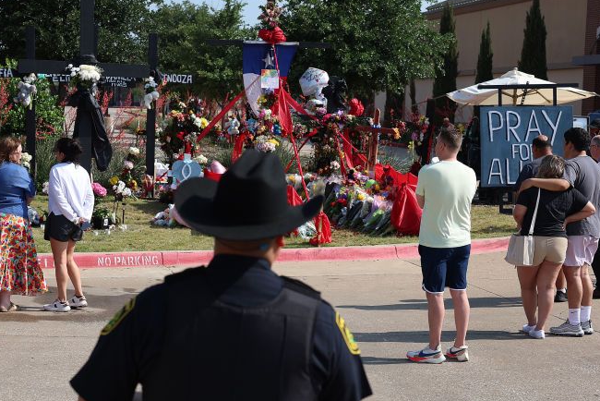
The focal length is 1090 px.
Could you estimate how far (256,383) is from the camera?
2804mm

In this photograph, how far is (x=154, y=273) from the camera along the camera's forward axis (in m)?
13.3

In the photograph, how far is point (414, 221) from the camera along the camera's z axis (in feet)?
54.0

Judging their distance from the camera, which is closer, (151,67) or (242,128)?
(242,128)

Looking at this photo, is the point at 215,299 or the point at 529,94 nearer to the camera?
the point at 215,299

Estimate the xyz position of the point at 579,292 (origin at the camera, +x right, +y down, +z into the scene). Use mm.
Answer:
(2433, 803, 9635)

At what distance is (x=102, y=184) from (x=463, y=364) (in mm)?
13085

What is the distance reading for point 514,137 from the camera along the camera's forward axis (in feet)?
60.3

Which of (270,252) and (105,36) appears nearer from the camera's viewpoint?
(270,252)

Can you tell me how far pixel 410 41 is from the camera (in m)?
40.8

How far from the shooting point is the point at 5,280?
32.9ft

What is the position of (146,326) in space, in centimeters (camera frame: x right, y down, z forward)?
(-40, 33, 282)

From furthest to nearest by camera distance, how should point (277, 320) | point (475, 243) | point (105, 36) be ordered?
point (105, 36), point (475, 243), point (277, 320)

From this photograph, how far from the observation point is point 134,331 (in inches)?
112

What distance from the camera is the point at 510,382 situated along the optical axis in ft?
26.2

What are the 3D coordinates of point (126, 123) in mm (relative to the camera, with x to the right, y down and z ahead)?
(-3758, -1675, 23545)

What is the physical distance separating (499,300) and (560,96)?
13.5 m

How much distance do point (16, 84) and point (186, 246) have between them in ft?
29.1

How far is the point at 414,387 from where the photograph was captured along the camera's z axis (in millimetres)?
7743

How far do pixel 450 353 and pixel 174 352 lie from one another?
6080 mm

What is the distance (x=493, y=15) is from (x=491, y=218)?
34373 millimetres

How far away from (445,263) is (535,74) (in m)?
37.4

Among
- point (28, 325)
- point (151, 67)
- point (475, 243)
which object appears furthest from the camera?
point (151, 67)
